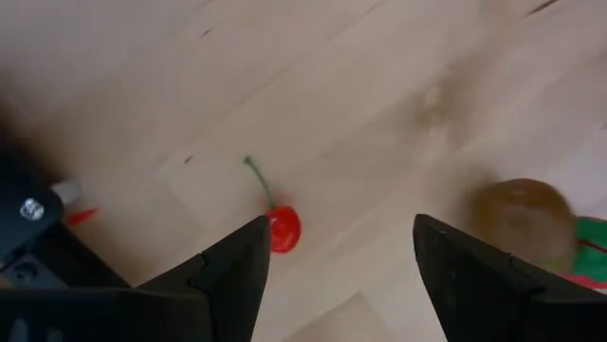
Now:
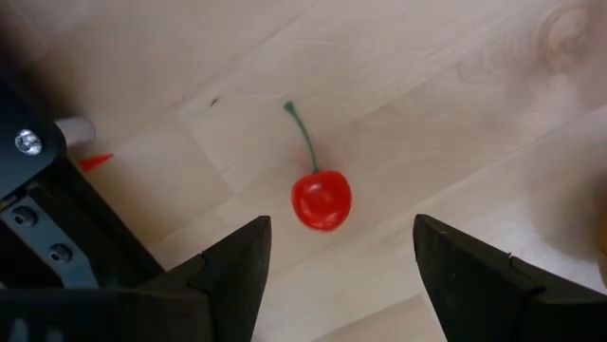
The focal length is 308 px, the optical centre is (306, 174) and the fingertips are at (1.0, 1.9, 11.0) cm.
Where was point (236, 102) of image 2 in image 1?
[206, 159]
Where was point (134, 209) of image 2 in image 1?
[117, 253]
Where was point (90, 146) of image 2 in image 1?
[77, 204]
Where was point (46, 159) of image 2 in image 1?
[47, 221]
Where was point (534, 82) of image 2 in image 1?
[416, 133]
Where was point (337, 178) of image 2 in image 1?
[289, 211]
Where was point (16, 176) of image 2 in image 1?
[15, 237]
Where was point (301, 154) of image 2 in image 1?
[259, 195]
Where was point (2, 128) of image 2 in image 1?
[2, 197]
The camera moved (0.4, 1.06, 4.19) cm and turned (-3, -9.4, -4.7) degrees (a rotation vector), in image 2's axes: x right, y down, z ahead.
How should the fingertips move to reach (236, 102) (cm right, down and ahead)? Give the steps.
Match in image 1: (206, 159)
Lens distortion: small
Without the rotation = (206, 159) rotated by (3, 9.4, 4.7) degrees = (261, 138)
Shift in y = 138 - 102 = 36 px
Pixels from centre = 138 - 174 = -36 px
Depth = (focal length * move down - pixels from centre * move ahead) / shift = (308 * 1.06 - (-36) * 4.19) / 36 = (326.48 - (-150.84)) / 36 = 477.32 / 36 = 13.3 cm
Right of the camera = (x - centre x) * depth / focal length = (236 - 306) * 13.3 / 308 = -3.0 cm
Down from the camera = (y - centre y) * depth / focal length = (102 - 174) * 13.3 / 308 = -3.1 cm
From the fingertips = (right, down, depth) - fingertips = (-3.0, -3.1, 13.3) - (1.0, 1.9, 11.0) = (-4.0, -5.0, 2.3) cm
Is that point where the fingertips would close? no
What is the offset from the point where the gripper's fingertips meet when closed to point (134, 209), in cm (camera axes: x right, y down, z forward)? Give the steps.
Match in image 1: (117, 253)
Lens distortion: small
Without the rotation = (117, 253) rotated by (3, 9.4, 4.7) degrees = (178, 218)
Shift in x = 178 - 134 = 44 px
Pixels from centre = 178 - 306 = -128 px
Depth = (focal length * move right - pixels from centre * move ahead) / shift = (308 * 0.4 - (-128) * 4.19) / 44 = (123.2 - (-536.32)) / 44 = 659.52 / 44 = 15.0 cm
Right of the camera = (x - centre x) * depth / focal length = (134 - 306) * 15.0 / 308 = -8.4 cm
Down from the camera = (y - centre y) * depth / focal length = (209 - 174) * 15.0 / 308 = 1.7 cm
From the fingertips = (right, down, depth) - fingertips = (-8.4, 1.7, 15.0) - (1.0, 1.9, 11.0) = (-9.4, -0.2, 4.0) cm
Is that point where the fingertips would close? no
